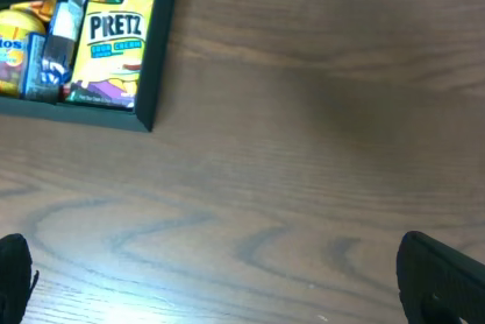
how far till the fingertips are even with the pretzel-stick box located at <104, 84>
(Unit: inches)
11.6 in

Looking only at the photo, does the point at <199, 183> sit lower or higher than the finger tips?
higher

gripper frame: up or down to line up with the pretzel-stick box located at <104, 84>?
down

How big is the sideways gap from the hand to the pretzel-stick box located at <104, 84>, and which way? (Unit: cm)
10.8 cm to the left

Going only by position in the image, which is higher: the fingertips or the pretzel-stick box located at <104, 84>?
the pretzel-stick box located at <104, 84>

